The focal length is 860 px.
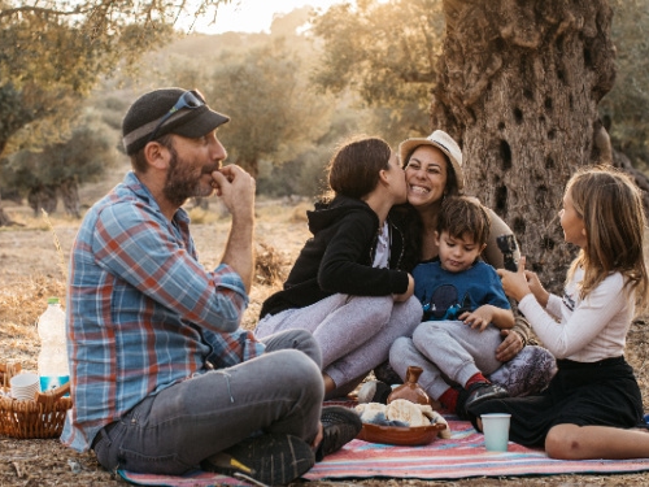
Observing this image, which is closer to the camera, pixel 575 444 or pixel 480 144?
pixel 575 444

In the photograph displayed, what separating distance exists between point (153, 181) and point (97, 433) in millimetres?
1001

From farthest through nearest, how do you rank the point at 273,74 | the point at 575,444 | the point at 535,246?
the point at 273,74
the point at 535,246
the point at 575,444

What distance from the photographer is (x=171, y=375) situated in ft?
10.5

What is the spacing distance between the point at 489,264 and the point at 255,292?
4630 millimetres

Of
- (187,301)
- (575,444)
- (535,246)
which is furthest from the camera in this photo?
(535,246)

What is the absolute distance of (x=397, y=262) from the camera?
4.80m

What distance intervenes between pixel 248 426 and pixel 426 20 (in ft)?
48.2

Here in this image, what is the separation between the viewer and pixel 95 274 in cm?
309

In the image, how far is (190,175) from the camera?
3.24 m

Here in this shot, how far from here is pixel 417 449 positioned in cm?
386

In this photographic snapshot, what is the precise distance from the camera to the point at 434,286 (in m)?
4.76

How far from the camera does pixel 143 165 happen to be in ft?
10.7

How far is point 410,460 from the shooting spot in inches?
144

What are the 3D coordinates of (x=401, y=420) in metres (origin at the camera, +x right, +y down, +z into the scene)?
(0.35, 0.81, 3.97)

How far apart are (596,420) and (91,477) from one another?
7.05ft

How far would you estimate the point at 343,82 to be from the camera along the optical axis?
19.3m

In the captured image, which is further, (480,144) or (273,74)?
(273,74)

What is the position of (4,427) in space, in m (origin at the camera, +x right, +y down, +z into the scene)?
(-1.49, 0.86, 3.95)

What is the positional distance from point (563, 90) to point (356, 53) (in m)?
12.1

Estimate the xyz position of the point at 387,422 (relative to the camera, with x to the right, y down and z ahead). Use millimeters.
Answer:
(289, 823, 3969)

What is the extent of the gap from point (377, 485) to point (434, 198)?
6.32 ft

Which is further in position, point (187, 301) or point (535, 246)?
point (535, 246)
